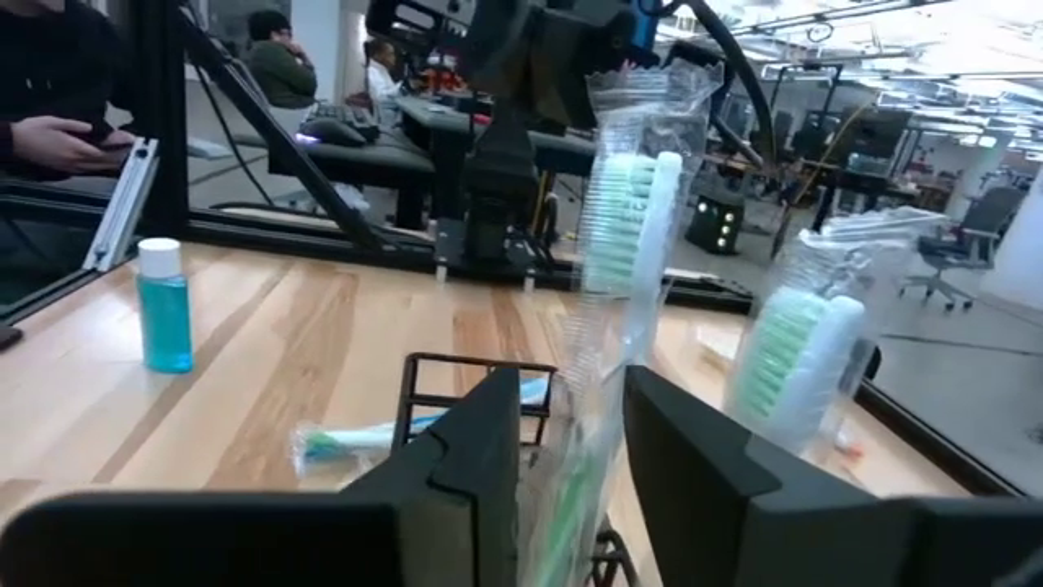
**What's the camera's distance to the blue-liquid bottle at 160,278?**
337 mm.

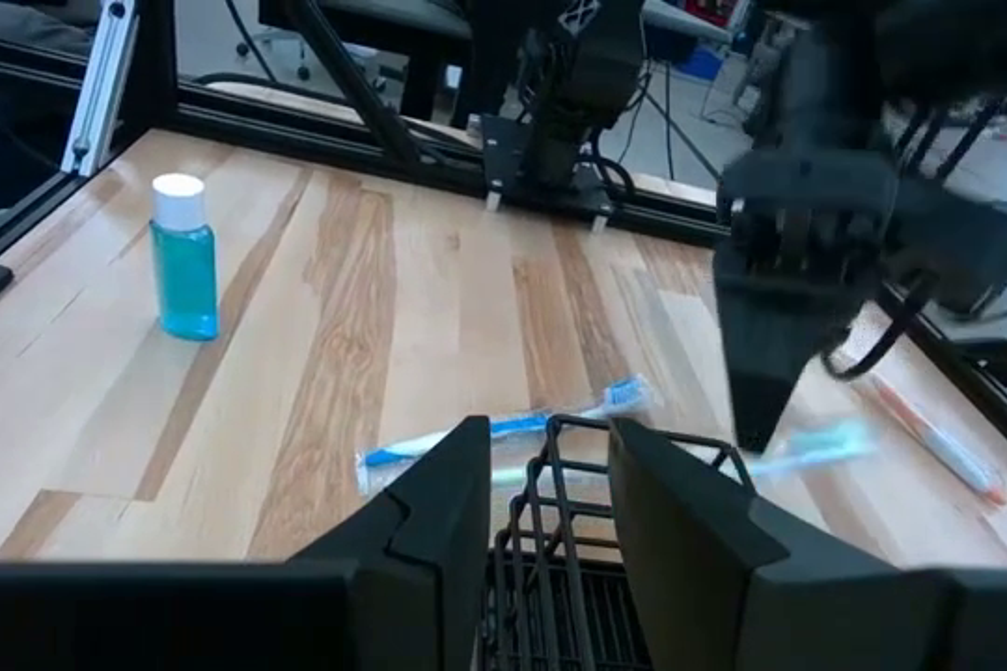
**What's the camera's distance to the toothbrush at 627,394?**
376 mm.

